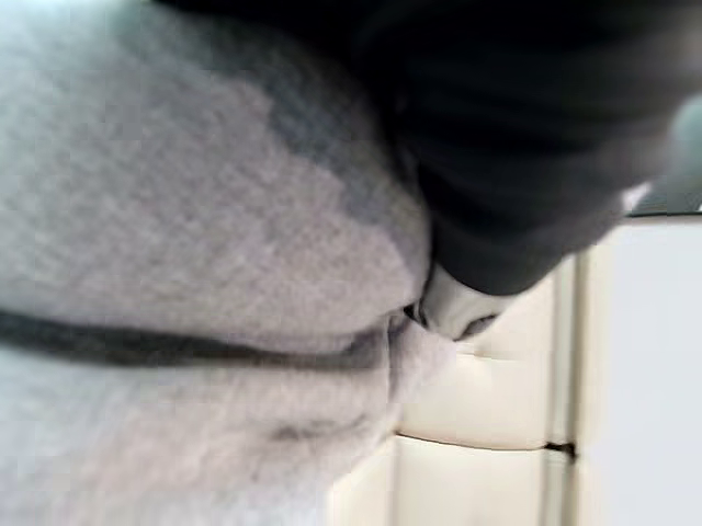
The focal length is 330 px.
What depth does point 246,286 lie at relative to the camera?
0.066 m

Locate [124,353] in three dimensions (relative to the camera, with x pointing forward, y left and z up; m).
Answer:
(0.061, 0.044, -0.015)

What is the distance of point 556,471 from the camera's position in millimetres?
821

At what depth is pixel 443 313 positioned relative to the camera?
0.282 ft

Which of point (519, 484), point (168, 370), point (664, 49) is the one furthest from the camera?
point (519, 484)

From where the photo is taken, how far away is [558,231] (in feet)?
0.226

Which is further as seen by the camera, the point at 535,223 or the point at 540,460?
the point at 540,460

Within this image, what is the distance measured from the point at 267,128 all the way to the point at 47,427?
0.204 ft

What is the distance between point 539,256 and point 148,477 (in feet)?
0.300

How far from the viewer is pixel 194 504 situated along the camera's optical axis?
0.068 metres

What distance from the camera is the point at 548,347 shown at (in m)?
0.835

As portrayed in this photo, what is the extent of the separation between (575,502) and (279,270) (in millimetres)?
1091

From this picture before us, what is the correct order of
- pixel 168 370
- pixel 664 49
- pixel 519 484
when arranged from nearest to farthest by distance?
pixel 664 49 < pixel 168 370 < pixel 519 484

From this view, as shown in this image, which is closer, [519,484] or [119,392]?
[119,392]

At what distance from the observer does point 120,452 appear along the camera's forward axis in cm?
6.0

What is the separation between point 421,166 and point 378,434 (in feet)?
0.234

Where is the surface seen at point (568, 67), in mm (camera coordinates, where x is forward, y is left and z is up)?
(44, -28, 27)

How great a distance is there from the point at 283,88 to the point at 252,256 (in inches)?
1.24

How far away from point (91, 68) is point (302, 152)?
0.033 meters

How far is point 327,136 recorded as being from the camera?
66mm

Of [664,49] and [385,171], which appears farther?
[385,171]

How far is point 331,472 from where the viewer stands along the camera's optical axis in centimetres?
8.2

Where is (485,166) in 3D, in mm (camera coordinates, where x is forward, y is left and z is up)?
(62, -23, 20)
